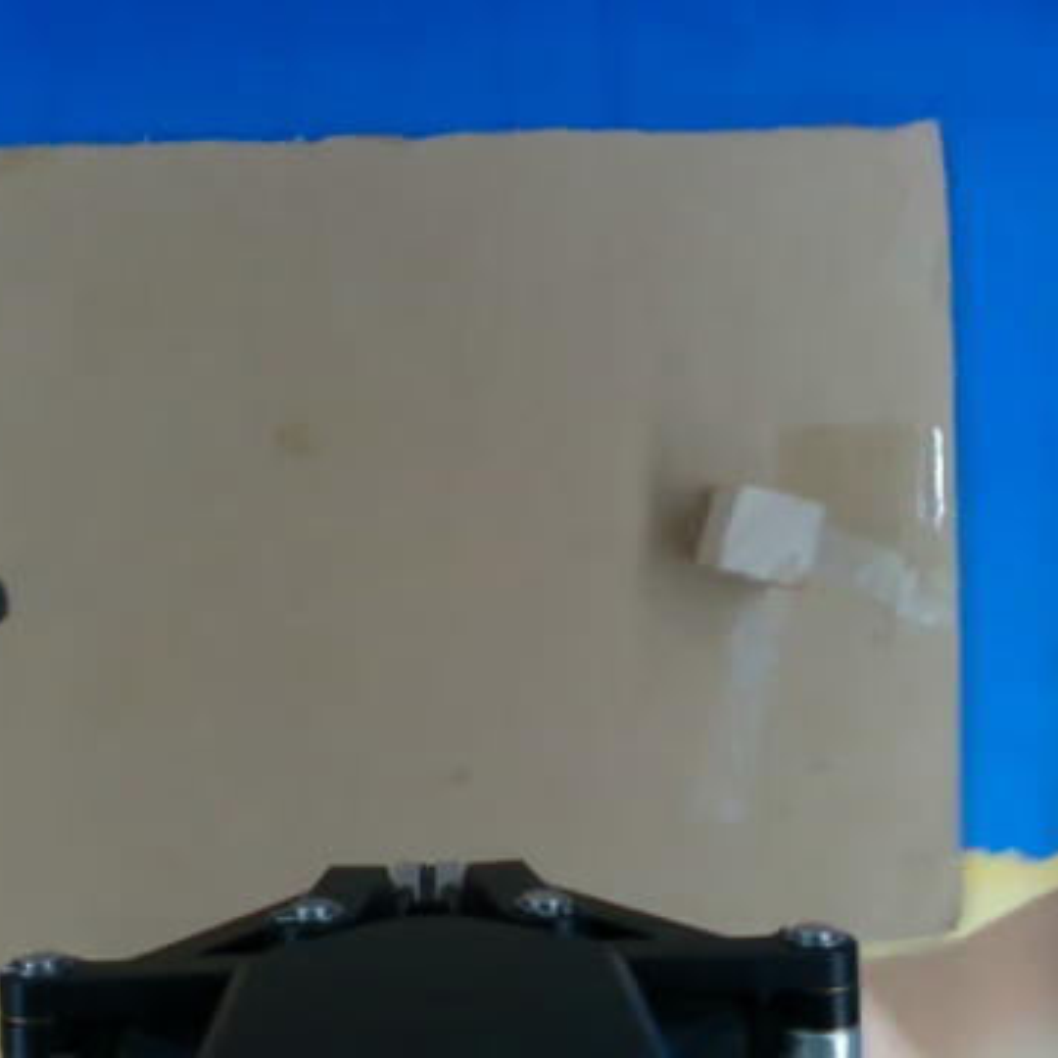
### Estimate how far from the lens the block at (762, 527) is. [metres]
The depth is 0.458 metres.

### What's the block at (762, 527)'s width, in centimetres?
I'd say 3.1 centimetres.

